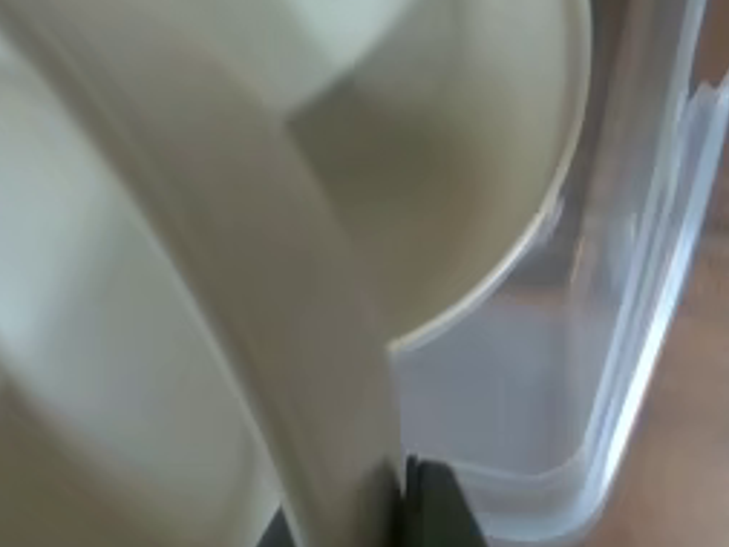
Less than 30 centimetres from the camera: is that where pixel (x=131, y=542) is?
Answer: yes
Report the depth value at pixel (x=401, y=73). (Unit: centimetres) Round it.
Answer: I'd say 26 centimetres.
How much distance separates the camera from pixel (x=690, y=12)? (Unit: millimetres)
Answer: Roughly 250 millimetres from the viewpoint.
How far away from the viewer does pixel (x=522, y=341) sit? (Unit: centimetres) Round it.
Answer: Depth: 30 centimetres.
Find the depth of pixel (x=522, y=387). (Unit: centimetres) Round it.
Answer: I'd say 31 centimetres.
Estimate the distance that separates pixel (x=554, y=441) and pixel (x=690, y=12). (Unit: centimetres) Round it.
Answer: Best guess: 14 centimetres.
